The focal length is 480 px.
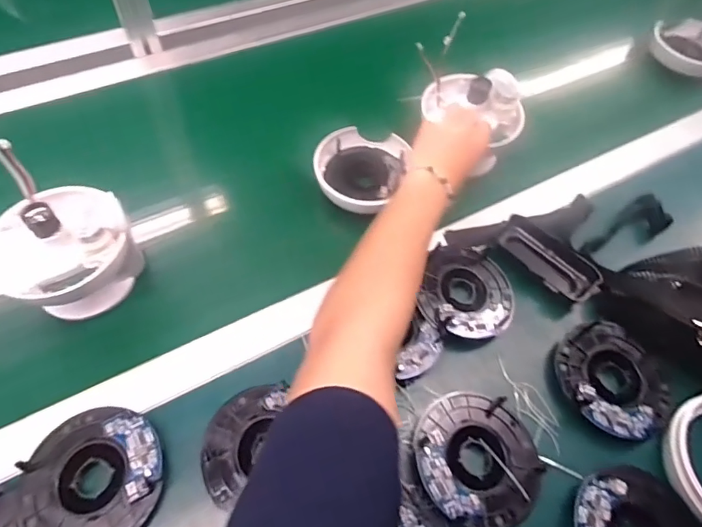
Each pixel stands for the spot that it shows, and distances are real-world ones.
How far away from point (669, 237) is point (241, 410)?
0.588m

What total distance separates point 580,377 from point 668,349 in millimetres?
93

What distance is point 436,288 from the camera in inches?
19.37

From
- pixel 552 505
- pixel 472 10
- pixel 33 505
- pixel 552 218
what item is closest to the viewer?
pixel 33 505

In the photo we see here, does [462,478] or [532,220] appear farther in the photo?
[532,220]

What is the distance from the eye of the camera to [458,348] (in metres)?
0.482

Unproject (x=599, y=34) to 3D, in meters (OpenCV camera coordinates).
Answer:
(0.808, -0.748, 1.504)

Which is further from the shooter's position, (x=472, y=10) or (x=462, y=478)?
(x=472, y=10)

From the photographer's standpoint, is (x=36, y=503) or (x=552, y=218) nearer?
(x=36, y=503)

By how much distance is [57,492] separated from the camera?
38.6 cm

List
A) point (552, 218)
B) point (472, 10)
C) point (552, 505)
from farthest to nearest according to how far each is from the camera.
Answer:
point (472, 10)
point (552, 218)
point (552, 505)

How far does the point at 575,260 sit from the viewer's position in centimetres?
52.1

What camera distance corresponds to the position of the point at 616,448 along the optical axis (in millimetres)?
439

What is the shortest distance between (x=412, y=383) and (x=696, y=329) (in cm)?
25.7

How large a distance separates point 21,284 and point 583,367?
512mm

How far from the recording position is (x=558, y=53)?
1.655 meters

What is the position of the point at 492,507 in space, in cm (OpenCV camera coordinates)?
(11.2, 19.0, 40.8)

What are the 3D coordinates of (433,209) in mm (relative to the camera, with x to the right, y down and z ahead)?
(75, -51, 437)

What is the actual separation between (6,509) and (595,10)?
176.8 centimetres

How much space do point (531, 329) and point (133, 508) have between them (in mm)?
387

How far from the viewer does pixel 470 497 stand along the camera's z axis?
0.401m

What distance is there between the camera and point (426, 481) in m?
0.401

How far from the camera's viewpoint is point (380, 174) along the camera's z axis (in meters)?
0.562
